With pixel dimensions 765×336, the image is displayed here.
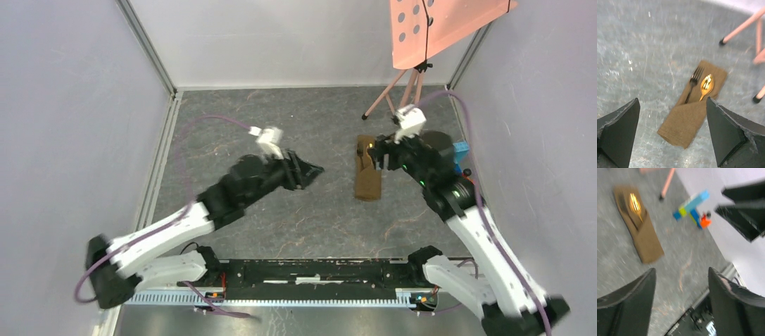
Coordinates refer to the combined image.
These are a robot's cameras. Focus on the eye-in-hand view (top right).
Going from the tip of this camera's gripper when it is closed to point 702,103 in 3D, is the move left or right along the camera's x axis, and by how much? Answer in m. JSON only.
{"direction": "right", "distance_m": 0.064}

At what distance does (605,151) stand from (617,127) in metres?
0.017

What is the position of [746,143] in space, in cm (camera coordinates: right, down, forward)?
(3.0, 2.7, 6.9)

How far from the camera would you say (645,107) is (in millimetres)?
423

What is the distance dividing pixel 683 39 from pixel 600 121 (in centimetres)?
46.0

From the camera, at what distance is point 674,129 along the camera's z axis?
0.380m

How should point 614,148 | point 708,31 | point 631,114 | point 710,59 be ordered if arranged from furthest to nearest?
1. point 708,31
2. point 710,59
3. point 631,114
4. point 614,148

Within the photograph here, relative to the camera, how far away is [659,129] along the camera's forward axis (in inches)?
15.01

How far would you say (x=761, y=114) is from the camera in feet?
1.401

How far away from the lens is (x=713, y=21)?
1.778ft

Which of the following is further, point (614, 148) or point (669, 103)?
point (669, 103)

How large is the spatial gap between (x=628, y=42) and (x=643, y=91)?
184 millimetres

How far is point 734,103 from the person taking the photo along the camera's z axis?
1.428 ft

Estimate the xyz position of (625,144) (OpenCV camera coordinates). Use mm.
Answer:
(-39, 43, 105)

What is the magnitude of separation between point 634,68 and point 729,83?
29.3 centimetres

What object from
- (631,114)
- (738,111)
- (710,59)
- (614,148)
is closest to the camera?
(614,148)

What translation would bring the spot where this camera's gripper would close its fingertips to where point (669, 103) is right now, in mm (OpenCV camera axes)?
(-24, 38, 280)

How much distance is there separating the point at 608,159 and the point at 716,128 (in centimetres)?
7.6

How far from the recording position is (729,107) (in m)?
0.430

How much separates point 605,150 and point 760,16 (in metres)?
0.399

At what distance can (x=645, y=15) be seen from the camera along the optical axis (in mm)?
544

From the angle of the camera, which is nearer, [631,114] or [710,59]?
[631,114]

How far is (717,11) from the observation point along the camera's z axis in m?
0.560

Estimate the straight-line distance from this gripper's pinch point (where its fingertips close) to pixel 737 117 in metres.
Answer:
0.068

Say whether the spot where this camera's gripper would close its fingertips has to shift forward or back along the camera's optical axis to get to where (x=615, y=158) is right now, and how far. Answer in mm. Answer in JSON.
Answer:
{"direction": "back", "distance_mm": 63}

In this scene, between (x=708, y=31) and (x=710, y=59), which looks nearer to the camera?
(x=710, y=59)

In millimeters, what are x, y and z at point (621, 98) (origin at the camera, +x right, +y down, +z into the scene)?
(-173, 43, 430)
